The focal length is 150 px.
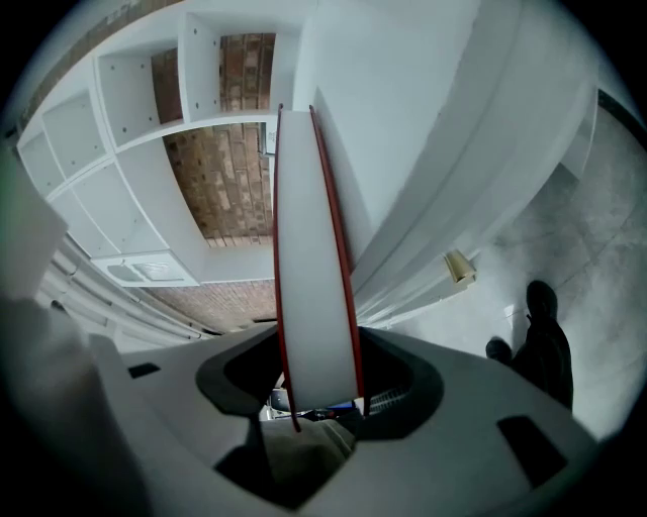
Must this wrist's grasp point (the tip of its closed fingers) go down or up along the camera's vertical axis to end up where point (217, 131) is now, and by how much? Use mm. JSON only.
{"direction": "up", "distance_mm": 539}

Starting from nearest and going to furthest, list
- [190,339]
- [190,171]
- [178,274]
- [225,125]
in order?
[225,125] → [190,171] → [178,274] → [190,339]

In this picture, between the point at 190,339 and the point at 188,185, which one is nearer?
the point at 188,185

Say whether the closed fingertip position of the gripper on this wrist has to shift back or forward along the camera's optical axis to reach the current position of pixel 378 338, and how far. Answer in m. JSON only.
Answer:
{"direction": "back", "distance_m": 0.038}

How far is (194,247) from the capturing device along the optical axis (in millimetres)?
664

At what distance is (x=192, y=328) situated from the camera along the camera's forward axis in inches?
80.61

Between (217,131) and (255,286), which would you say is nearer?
(217,131)

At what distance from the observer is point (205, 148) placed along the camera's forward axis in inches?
18.57

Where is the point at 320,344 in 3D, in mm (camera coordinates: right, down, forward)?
(0, 44, 69)

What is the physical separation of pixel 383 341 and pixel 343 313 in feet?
0.079

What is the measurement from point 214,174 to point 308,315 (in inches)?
31.51

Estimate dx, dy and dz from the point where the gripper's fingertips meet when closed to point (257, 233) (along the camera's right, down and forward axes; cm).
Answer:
(-40.1, -19.0, 82.7)

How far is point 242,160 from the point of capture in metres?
0.561

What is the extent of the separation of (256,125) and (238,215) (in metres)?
0.480

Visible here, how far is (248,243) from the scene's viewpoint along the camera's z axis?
0.987 m

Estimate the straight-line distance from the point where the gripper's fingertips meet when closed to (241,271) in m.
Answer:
0.807

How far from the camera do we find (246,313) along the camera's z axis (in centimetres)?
218.3

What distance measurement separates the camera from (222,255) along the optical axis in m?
0.819

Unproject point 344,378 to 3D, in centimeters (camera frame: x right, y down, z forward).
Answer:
(1.1, 6.1, 6.4)

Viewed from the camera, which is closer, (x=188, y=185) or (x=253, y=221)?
(x=188, y=185)

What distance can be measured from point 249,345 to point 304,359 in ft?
0.090

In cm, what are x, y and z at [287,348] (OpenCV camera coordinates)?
(-1.7, 4.7, 6.8)

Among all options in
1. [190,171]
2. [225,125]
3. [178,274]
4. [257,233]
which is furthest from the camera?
[257,233]

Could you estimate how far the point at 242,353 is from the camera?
0.054 meters

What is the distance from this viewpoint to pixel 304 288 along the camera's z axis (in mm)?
78

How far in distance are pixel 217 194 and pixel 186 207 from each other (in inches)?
6.60

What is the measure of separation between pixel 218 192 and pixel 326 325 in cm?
84.3
